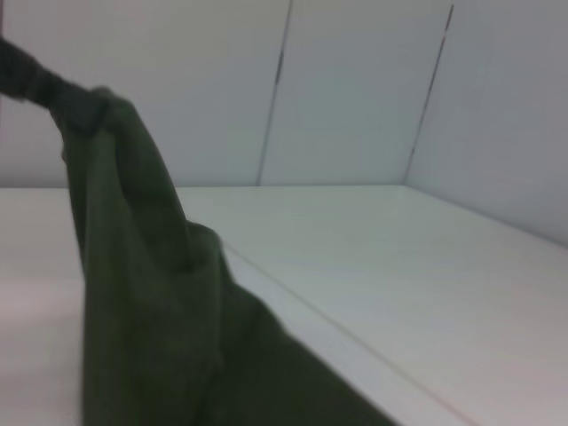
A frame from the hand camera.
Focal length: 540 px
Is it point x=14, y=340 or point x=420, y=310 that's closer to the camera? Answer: point x=14, y=340
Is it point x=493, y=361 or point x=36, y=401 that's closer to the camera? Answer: point x=36, y=401
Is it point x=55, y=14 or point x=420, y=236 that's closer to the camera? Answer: point x=55, y=14
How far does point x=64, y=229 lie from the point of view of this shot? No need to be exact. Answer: 22 inches
